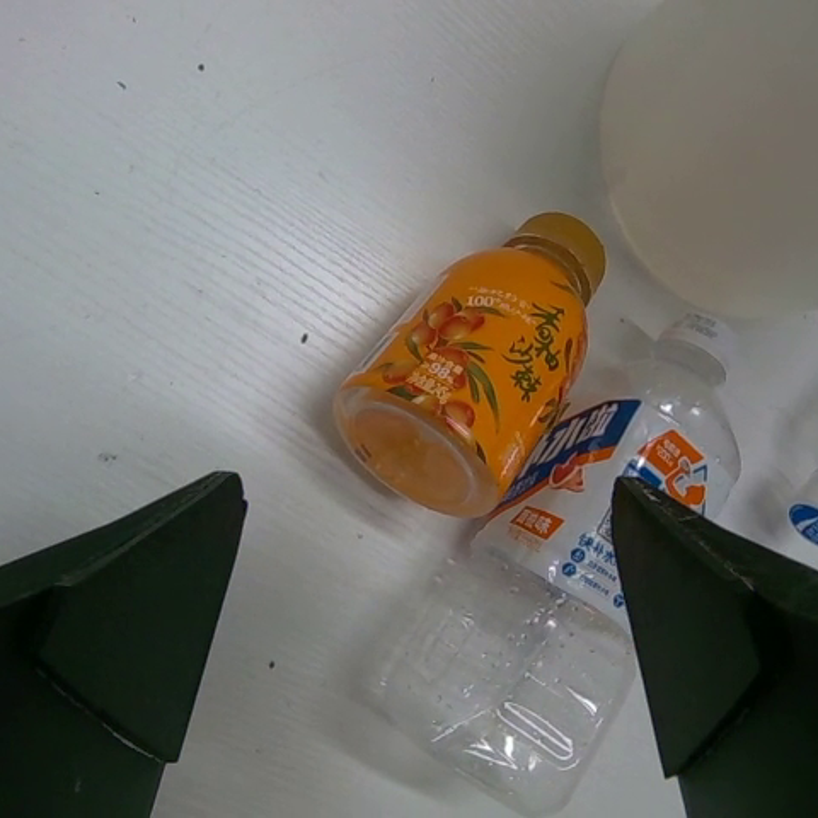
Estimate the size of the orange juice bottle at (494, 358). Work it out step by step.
Physical size ≈ 12.3 cm
Edge pixels: (384, 483), (599, 241)
Size in the image = √((599 - 384)² + (483 - 241)²) = 324 px
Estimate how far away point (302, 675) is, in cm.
24.5
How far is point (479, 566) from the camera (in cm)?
24.9
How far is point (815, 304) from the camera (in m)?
0.277
